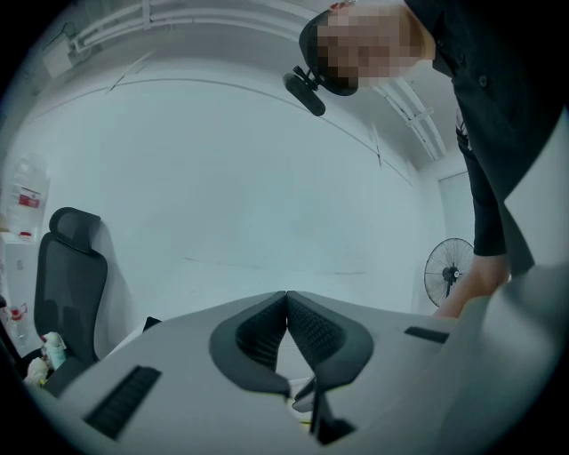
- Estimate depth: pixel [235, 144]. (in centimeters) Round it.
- approx. 58 centimeters
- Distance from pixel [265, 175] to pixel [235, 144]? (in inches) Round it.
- approx. 9 inches
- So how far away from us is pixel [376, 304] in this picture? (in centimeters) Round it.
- approx. 81 centimeters
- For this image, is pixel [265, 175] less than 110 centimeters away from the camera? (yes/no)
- yes
